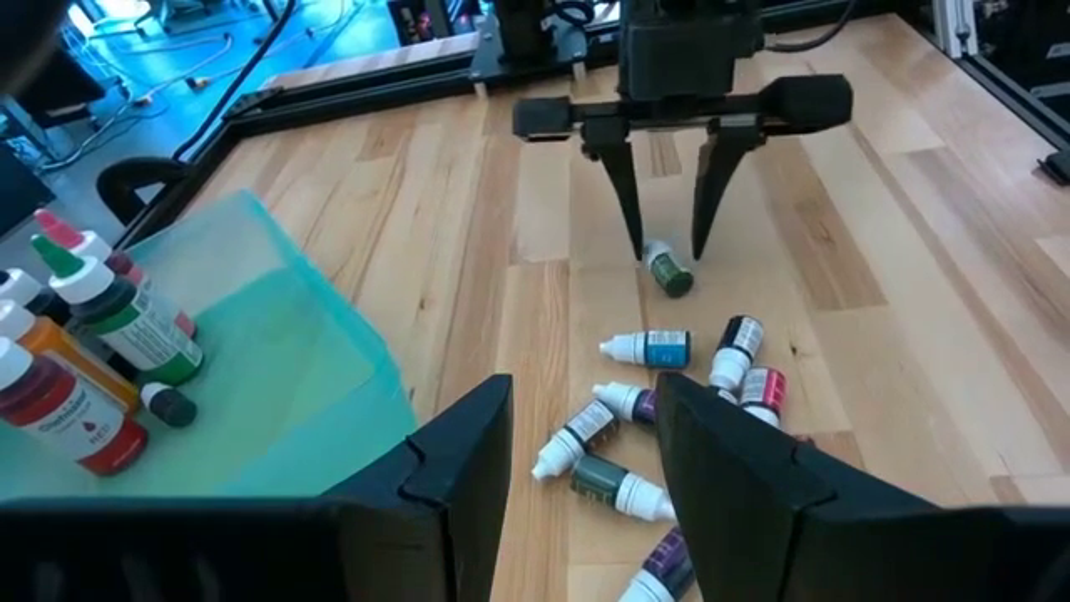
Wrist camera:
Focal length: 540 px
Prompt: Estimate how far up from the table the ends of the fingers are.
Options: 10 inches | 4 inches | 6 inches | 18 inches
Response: 6 inches

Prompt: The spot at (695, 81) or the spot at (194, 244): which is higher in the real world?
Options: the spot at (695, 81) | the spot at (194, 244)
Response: the spot at (695, 81)

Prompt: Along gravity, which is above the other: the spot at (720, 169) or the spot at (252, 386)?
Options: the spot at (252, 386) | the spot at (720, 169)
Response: the spot at (720, 169)

